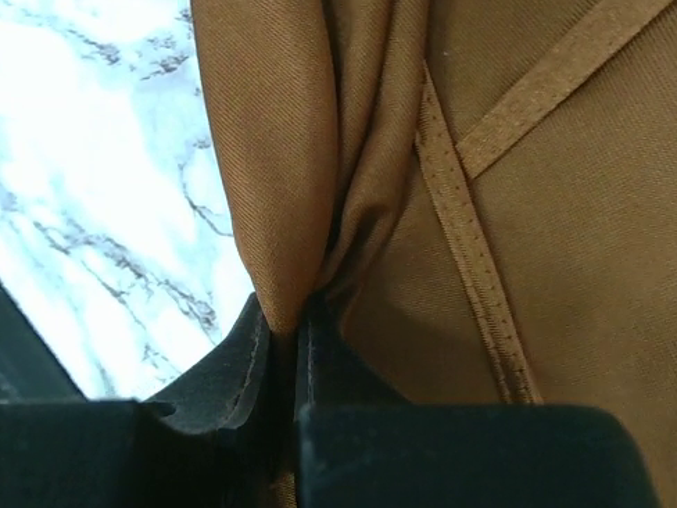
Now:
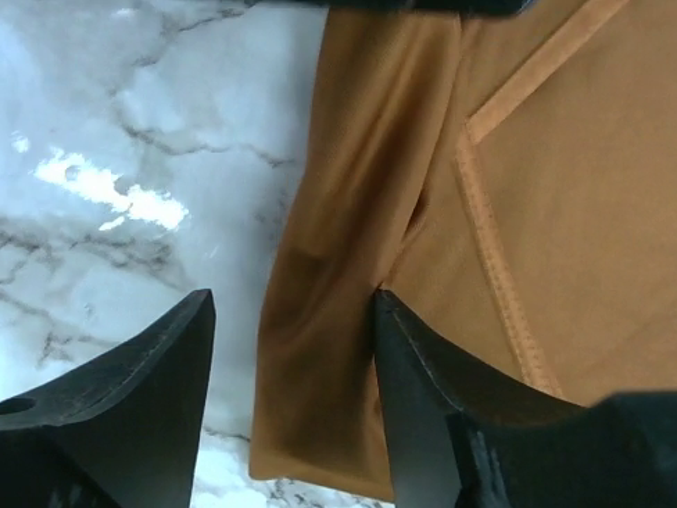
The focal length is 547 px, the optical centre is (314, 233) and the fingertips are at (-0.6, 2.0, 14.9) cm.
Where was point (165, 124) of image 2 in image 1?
[212, 204]
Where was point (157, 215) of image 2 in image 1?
[207, 282]
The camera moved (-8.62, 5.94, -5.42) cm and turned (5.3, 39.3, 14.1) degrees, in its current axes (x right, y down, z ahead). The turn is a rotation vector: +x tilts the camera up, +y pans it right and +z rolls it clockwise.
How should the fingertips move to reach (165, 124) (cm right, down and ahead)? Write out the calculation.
Match in image 1: (212, 204)
Lens distortion: small
With the camera's turn undone = (212, 204) rotated by (-5.3, -39.3, -14.1) degrees = (-330, 359)
Parallax in x = -330 − 165 = -495 px
Pixels from centre = -330 − 314 = -644 px
Depth = (focal length × move right − pixels from centre × move ahead) / parallax = (547 × (-8.62) − (-644) × (-5.42)) / (-495) = (-4715.14 − 3490.48) / (-495) = -8205.62 / (-495) = 16.6 cm
Right of the camera = (x − centre x) × depth / focal length = (165 − 314) × 16.6 / 547 = -4.5 cm
Down from the camera = (y − centre y) × depth / focal length = (124 − 233) × 16.6 / 547 = -3.3 cm
From the fingertips = (right, down, depth) − fingertips = (-4.5, -3.3, 16.6) − (-0.6, 2.0, 14.9) = (-3.9, -5.3, 1.7) cm
Between the fingers? no
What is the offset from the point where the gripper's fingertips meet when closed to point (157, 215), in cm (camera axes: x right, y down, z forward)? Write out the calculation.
Match in image 1: (207, 282)
Lens distortion: small
With the camera's turn undone = (207, 282) rotated by (-5.3, -39.3, -14.1) degrees = (-311, 478)
Parallax in x = -311 − 157 = -468 px
Pixels from centre = -311 − 314 = -625 px
Depth = (focal length × move right − pixels from centre × move ahead) / parallax = (547 × (-8.62) − (-625) × (-5.42)) / (-468) = (-4715.14 − 3387.5) / (-468) = -8102.64 / (-468) = 17.3 cm
Right of the camera = (x − centre x) × depth / focal length = (157 − 314) × 17.3 / 547 = -5.0 cm
Down from the camera = (y − centre y) × depth / focal length = (215 − 233) × 17.3 / 547 = -0.6 cm
From the fingertips = (right, down, depth) − fingertips = (-5.0, -0.6, 17.3) − (-0.6, 2.0, 14.9) = (-4.4, -2.6, 2.4) cm
Between the fingers? no
